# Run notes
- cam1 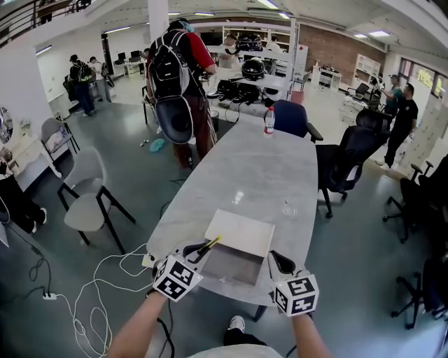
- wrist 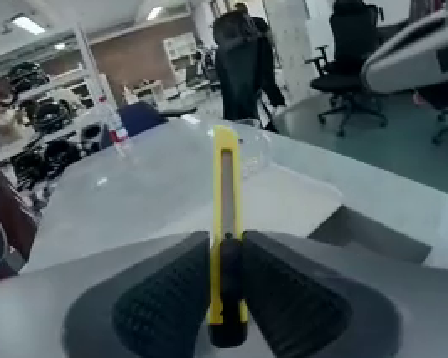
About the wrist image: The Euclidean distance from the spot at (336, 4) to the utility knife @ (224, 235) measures 8.5 feet.
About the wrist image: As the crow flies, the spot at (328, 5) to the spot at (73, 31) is 10.1 feet.
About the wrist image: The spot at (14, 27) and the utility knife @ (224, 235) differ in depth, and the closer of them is the utility knife @ (224, 235).
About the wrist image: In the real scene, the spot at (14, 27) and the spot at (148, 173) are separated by 13.0 feet, point to point.
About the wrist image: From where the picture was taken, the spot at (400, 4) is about 6.7 feet away.
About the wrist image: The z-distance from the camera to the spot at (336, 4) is 6.1 feet.
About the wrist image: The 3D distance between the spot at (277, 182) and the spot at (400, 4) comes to 10.5 feet.
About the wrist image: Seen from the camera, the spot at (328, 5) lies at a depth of 8.7 feet.
